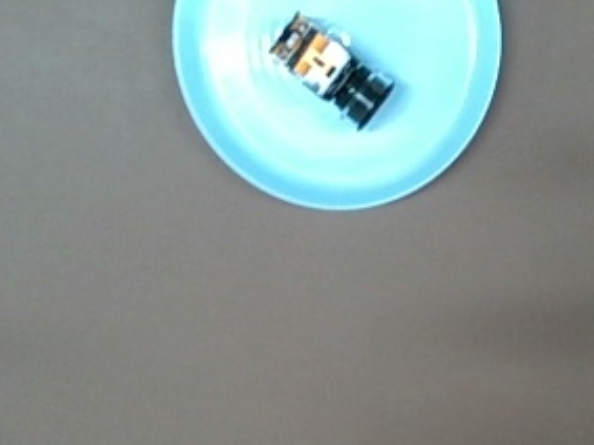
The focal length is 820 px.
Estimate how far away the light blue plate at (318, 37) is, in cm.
46.4
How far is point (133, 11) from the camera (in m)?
0.470
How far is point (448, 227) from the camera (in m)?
0.502
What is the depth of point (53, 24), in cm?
47.3
